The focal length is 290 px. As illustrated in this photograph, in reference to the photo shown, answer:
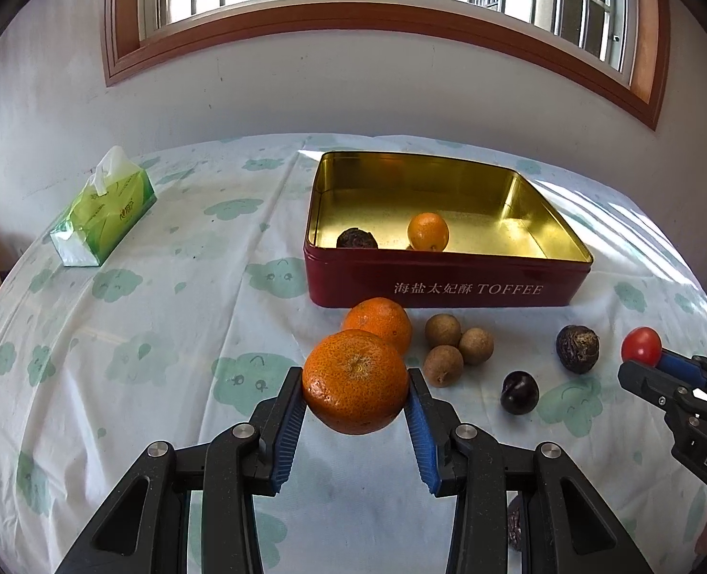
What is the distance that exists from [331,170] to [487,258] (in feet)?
0.66

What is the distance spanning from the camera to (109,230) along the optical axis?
0.784ft

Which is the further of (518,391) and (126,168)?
(126,168)

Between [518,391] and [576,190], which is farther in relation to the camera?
[576,190]

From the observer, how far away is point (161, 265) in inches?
9.30

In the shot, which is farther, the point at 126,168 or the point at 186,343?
the point at 126,168

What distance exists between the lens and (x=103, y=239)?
9.17 inches

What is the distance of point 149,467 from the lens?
52 millimetres

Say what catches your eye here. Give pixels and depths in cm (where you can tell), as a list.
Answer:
- dark plum [519,392]: 14.2 cm
- dark wrinkled fruit [577,349]: 16.1 cm
- red toffee tin [448,288]: 19.4 cm
- green tissue pack [104,214]

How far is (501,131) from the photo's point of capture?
0.56 meters

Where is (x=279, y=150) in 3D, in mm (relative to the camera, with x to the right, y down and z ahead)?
(-119, -222, 430)

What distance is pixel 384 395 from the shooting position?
9.6 centimetres

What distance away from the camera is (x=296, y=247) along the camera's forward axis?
254 mm

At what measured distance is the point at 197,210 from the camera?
0.30 meters

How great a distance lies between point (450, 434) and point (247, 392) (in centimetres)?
12.7

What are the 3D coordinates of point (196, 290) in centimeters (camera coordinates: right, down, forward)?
(-12.8, 0.2, 21.5)

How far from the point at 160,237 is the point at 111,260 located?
66 mm

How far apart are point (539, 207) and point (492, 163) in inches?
8.67
